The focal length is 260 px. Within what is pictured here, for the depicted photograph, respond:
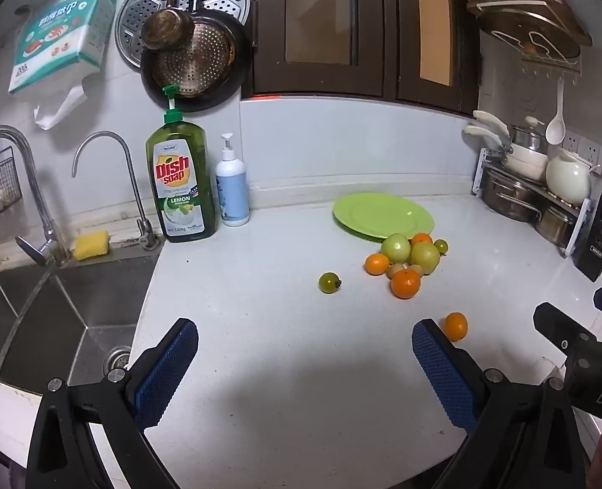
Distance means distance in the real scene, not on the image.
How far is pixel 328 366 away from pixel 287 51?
65.1cm

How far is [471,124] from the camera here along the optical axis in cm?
62.0

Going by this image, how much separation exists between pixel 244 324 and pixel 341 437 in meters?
0.18

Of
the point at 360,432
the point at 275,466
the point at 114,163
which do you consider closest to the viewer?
the point at 275,466

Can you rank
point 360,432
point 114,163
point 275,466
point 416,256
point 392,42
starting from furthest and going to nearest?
point 392,42 > point 114,163 > point 416,256 > point 360,432 > point 275,466

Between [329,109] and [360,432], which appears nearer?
[360,432]

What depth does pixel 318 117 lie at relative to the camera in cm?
53.5

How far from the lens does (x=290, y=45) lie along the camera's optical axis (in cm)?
49.5

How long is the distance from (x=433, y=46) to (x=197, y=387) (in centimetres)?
95.8

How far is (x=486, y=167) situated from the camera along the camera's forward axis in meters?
0.65

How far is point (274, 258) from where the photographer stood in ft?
1.42

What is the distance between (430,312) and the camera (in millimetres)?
318

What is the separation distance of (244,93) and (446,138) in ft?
1.88

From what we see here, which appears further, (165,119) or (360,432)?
(165,119)

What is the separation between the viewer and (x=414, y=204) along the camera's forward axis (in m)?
0.58

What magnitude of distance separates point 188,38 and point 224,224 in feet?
1.30

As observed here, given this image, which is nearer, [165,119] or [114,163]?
[165,119]

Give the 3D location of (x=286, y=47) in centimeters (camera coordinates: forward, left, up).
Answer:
(49.6, 3.7, 47.6)

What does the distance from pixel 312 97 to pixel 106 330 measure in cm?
76.7

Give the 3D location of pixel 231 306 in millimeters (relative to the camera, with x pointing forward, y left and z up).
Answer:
(336, 94, -83)

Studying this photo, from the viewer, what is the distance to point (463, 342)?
0.878 feet

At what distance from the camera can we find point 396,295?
0.34m

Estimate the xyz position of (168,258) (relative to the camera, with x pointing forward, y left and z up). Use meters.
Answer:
(0.432, 0.243, -0.025)
